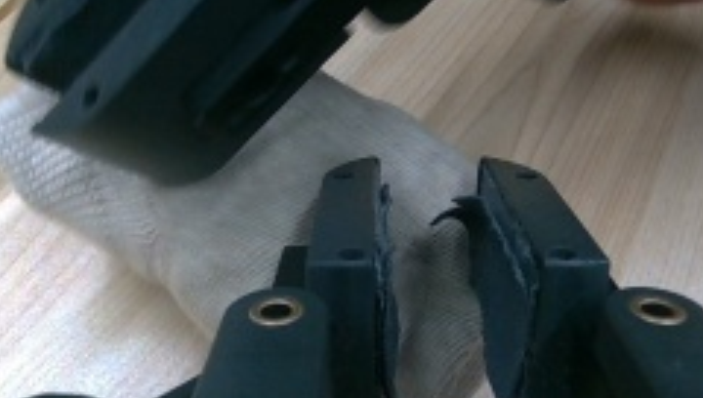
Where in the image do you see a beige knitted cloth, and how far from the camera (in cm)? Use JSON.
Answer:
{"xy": [247, 206], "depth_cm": 9.6}

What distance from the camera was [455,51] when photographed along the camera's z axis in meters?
0.172

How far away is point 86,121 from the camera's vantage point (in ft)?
0.251

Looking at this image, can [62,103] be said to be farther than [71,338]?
No

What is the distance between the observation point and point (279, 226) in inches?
3.77

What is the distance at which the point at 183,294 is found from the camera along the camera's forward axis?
101 millimetres

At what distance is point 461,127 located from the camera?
0.155 metres

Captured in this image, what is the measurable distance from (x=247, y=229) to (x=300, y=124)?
0.018m

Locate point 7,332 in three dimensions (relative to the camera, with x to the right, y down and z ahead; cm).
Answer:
(-6.3, 2.5, 11.8)

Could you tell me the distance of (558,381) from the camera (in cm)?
6.9

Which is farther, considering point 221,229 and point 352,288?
point 221,229

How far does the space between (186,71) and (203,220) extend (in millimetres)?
27

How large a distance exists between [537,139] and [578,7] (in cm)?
5.7

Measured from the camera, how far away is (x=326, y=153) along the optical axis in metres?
0.098

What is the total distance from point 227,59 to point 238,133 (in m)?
0.010

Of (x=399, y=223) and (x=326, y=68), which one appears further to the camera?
(x=326, y=68)

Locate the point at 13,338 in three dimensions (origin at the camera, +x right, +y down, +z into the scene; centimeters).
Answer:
(-6.2, 2.6, 11.8)

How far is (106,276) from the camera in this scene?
0.126 m
